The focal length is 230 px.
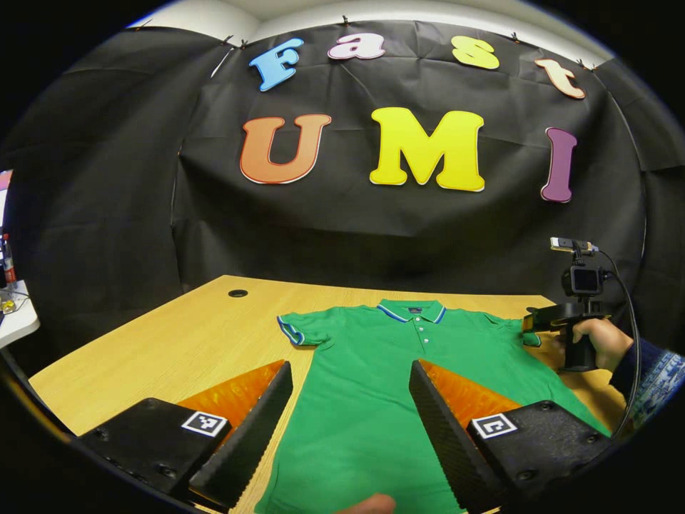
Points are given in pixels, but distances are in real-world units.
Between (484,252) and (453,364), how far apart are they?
0.473 meters

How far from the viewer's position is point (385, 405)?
236mm

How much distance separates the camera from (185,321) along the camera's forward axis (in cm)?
39.6

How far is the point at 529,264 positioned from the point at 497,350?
0.482 metres

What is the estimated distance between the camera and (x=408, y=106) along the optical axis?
0.559 m

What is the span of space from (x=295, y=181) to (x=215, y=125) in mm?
475

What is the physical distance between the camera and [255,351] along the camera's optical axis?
342mm

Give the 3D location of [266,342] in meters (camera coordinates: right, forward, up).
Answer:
(-0.141, 0.376, -0.175)

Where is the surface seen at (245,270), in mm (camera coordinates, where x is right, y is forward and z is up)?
(-358, 784, -53)

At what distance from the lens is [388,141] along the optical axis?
23.74 inches

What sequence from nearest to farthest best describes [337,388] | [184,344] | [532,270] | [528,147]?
[337,388] < [184,344] < [528,147] < [532,270]

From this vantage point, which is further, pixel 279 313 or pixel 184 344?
pixel 279 313

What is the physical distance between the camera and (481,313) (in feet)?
1.511

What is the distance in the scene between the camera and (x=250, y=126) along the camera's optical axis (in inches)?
25.90

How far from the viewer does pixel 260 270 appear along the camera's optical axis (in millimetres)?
776

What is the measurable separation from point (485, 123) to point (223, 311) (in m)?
0.948

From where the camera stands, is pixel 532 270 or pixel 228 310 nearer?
pixel 228 310

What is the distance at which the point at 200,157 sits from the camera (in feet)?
2.197

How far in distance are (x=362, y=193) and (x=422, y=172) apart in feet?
0.646

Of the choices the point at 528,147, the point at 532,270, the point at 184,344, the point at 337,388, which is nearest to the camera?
the point at 337,388

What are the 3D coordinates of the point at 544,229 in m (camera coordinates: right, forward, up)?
(0.672, 0.540, 0.111)

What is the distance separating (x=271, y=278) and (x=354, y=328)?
0.447m
